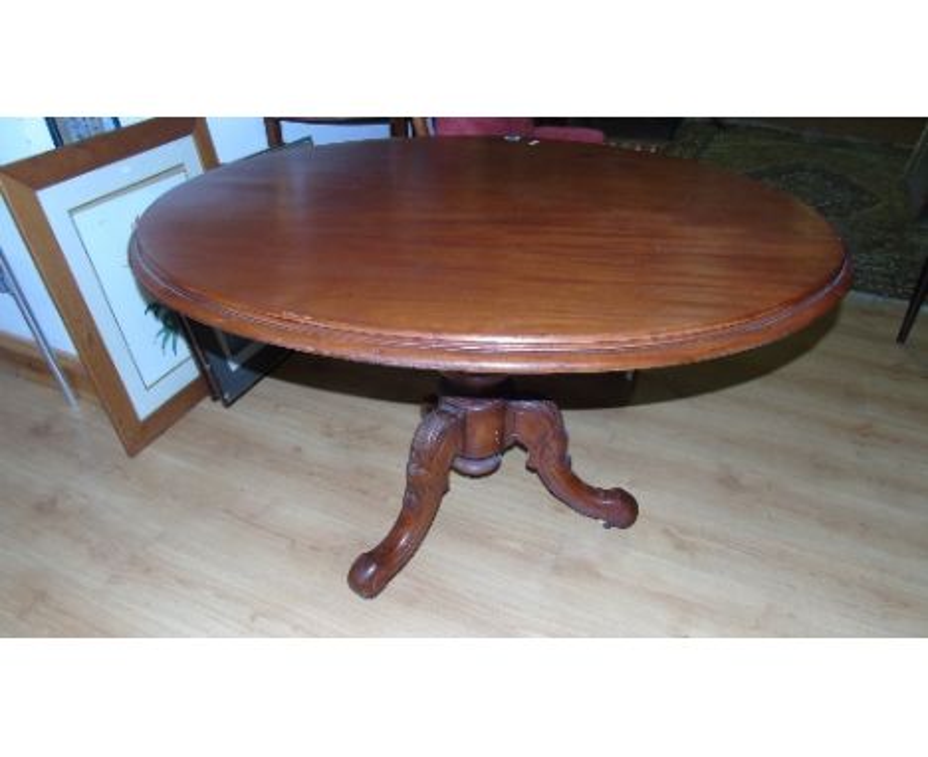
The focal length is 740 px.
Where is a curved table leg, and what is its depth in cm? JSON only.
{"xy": [415, 500], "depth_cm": 170.0}
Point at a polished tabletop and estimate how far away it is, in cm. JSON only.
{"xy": [488, 258], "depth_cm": 126.5}
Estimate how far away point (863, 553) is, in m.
1.85
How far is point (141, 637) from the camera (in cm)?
164.5
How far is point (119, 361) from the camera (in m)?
2.02
